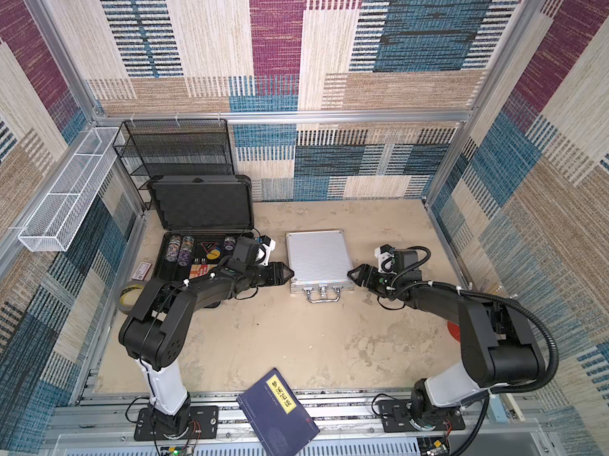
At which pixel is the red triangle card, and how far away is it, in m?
(208, 246), 1.075 m
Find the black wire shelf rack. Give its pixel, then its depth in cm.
(146, 151), 107.6 cm
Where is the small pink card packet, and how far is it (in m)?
(142, 269), 1.032 m
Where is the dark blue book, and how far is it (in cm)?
(276, 417), 75.6 cm
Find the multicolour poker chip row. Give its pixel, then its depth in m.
(179, 247), 1.053 m
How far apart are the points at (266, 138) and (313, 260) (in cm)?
45.0
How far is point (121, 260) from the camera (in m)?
1.118
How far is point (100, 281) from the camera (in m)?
0.985
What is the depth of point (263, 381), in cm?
80.5
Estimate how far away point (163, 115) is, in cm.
94.7
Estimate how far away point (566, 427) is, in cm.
70.8
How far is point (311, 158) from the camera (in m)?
1.116
